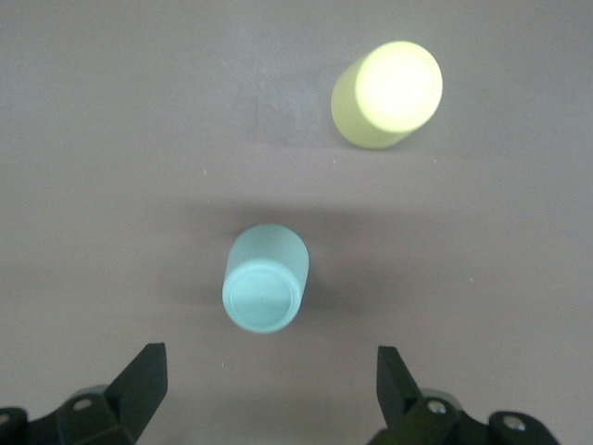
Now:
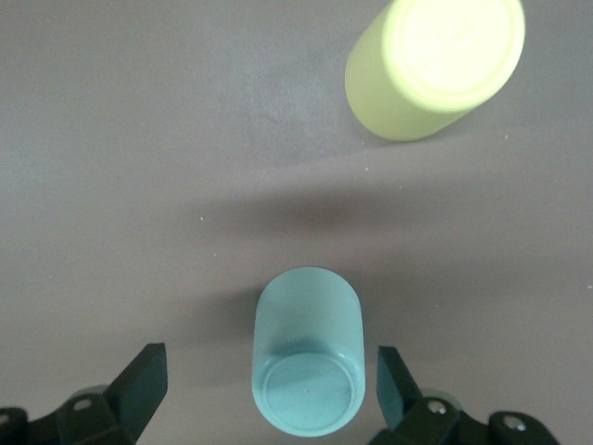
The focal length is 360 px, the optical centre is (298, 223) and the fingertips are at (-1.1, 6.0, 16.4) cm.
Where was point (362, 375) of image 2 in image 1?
[300, 295]
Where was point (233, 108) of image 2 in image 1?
[246, 95]
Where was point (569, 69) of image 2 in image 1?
[481, 124]
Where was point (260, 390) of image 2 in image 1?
[228, 294]
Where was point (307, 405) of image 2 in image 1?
[259, 309]
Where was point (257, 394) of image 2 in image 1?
[225, 298]
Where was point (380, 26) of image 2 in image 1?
[357, 68]
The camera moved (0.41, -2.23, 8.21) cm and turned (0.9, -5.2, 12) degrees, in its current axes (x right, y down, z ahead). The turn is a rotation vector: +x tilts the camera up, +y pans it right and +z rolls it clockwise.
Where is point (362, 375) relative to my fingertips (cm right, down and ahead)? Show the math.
Match in image 1: (300, 295)
Lens distortion: small
With the camera's turn undone = (300, 295) rotated by (-0.9, 5.2, -12) degrees = (348, 296)
Shift in y = 296 - 375 = -79 px
Pixels from centre = 296 - 223 = 73 px
Depth = (focal length · move down - pixels from centre · move ahead) / shift = (360 · (-2.23) - 73 · 8.21) / (-79) = (-802.8 - 599.33) / (-79) = -1402.13 / (-79) = 17.7 cm
Right of the camera = (x - centre x) · depth / focal length = (362 - 298) · 17.7 / 360 = 3.1 cm
Down from the camera = (y - centre y) · depth / focal length = (375 - 223) · 17.7 / 360 = 7.5 cm
From the fingertips = (right, down, depth) - fingertips = (3.1, 7.5, 17.7) - (-1.1, 6.0, 16.4) = (4.2, 1.5, 1.3) cm
Is that point where the fingertips would close? maybe
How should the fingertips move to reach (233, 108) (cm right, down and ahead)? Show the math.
Match in image 1: (246, 95)
Lens distortion: small
With the camera's turn undone = (246, 95) rotated by (-0.9, 5.2, -12) degrees = (255, 113)
Shift in x = 255 - 233 = 22 px
Pixels from centre = 255 - 298 = -43 px
Depth = (focal length · move right - pixels from centre · move ahead) / shift = (360 · 0.41 - (-43) · 8.21) / 22 = (147.6 - (-353.03)) / 22 = 500.63 / 22 = 22.8 cm
Right of the camera = (x - centre x) · depth / focal length = (233 - 298) · 22.8 / 360 = -4.1 cm
Down from the camera = (y - centre y) · depth / focal length = (108 - 223) · 22.8 / 360 = -7.3 cm
From the fingertips = (right, down, depth) - fingertips = (-4.1, -7.3, 22.8) - (-1.1, 6.0, 16.4) = (-3.0, -13.3, 6.4) cm
Is that point where the fingertips would close? no
